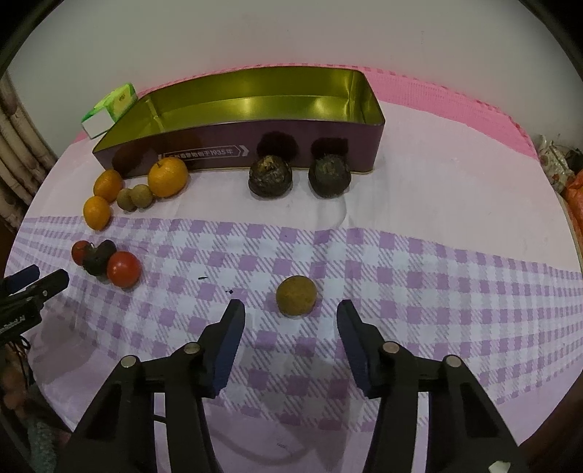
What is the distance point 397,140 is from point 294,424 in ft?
0.941

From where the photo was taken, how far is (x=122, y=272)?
142mm

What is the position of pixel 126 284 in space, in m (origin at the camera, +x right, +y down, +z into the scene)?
(-0.132, 0.030, 0.147)

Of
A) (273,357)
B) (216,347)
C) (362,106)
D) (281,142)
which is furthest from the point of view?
(362,106)

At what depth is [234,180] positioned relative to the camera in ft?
0.663

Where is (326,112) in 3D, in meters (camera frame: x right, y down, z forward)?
(0.047, -0.172, 0.245)

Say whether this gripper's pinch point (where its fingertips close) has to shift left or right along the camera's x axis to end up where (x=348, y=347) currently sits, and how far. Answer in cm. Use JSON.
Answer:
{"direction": "right", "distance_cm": 2.6}

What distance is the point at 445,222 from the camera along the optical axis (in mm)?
167

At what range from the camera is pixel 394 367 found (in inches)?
2.54

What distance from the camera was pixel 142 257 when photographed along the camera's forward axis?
0.558 feet

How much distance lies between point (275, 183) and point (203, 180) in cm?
8.2

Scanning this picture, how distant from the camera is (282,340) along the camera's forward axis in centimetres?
13.6

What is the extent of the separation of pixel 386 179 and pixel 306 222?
0.090 meters

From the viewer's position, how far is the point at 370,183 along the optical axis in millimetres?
189

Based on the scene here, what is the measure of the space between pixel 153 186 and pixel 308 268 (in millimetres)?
163

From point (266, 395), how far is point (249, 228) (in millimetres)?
123

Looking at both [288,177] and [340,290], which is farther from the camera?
[288,177]

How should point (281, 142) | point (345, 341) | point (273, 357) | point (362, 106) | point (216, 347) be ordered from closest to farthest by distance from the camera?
point (216, 347) → point (345, 341) → point (273, 357) → point (281, 142) → point (362, 106)

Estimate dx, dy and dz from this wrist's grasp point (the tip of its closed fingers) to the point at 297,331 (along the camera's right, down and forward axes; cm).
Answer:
(0.4, 1.7, 0.9)

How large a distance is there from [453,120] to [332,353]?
38.6 cm

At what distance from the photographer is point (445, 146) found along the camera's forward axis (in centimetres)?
21.7

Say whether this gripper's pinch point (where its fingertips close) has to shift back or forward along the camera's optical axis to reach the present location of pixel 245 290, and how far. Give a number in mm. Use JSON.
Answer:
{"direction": "forward", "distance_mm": 24}

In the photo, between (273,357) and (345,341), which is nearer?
(345,341)

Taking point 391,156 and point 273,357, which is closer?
point 273,357

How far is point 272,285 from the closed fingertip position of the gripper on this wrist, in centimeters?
3.0

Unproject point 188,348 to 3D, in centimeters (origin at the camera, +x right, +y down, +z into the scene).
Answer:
(-3.9, 3.8, 7.4)

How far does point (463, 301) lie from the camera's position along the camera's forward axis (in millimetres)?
136
